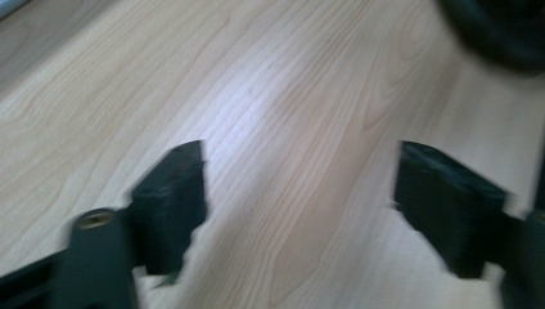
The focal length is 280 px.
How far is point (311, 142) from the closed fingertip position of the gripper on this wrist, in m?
0.074

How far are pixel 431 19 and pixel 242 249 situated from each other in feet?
0.810

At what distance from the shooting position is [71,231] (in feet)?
0.201

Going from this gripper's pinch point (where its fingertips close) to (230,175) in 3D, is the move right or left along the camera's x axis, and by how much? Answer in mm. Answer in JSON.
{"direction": "left", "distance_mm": 35}

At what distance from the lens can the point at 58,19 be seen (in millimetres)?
186

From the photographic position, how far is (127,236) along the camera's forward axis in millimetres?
64

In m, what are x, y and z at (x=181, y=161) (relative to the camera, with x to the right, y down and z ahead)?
(-0.027, 0.002, 0.082)

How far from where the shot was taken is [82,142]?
0.160 meters

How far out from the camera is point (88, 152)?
0.521 ft

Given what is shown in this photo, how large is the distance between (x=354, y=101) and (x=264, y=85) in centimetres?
6.5

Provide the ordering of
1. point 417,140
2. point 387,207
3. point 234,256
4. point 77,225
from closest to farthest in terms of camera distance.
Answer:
point 77,225 → point 234,256 → point 387,207 → point 417,140

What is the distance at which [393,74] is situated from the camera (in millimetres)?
214

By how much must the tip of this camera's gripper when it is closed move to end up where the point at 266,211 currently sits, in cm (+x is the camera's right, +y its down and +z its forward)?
(-1.3, 3.1, 5.1)

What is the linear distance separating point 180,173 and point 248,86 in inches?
4.98

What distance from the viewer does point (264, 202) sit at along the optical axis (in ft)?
0.540

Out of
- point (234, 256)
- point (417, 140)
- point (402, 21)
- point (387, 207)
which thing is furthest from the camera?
point (402, 21)

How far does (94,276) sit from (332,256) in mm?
134

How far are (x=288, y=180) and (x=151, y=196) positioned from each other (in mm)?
114

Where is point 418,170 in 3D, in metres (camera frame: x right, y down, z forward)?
(0.045, 0.005, 0.085)

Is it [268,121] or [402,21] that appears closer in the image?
[268,121]

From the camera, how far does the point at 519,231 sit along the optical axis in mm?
64

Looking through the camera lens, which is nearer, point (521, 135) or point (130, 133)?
point (130, 133)

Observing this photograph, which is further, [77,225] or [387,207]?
[387,207]

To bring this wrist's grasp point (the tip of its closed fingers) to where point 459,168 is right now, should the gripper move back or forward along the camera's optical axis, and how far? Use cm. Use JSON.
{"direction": "back", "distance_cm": 3.3}

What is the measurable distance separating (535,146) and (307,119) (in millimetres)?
180

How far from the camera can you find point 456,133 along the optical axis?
0.205m

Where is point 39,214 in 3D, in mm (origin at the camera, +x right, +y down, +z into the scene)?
(-122, 31, 144)
